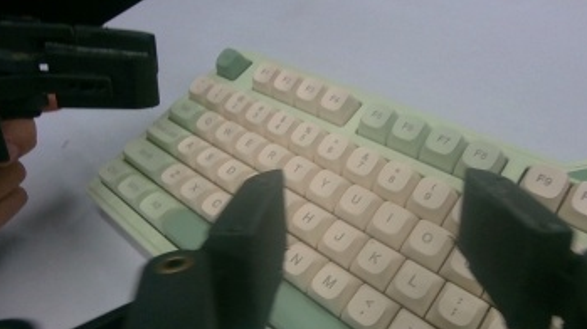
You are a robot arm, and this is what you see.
Down or up: in the picture, where is the letter keys compared with the keyboard seen at (328,156)?
Down.
Is the width of one of the letter keys under 0.033 m? Yes or no?
Yes.
